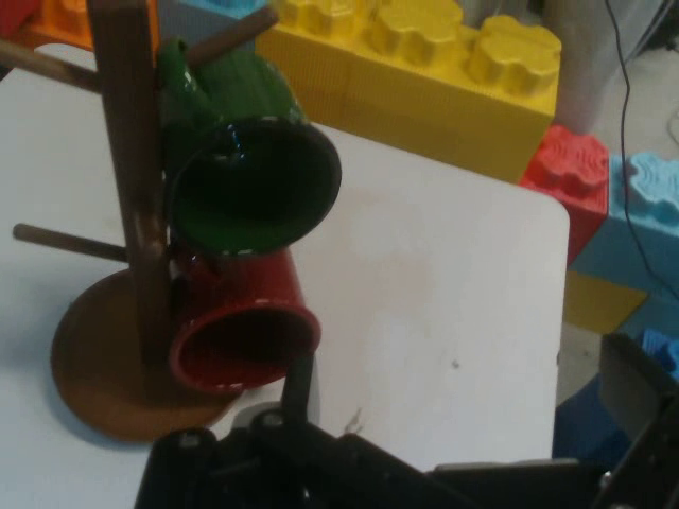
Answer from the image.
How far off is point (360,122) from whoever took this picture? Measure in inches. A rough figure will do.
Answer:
40 inches
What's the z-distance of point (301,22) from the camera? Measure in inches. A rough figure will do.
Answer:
37 inches
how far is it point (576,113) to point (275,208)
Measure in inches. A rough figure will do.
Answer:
35 inches
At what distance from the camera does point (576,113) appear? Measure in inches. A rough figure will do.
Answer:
44 inches
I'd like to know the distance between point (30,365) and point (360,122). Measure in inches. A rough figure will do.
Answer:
26 inches
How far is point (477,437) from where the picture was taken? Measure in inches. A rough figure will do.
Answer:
20 inches
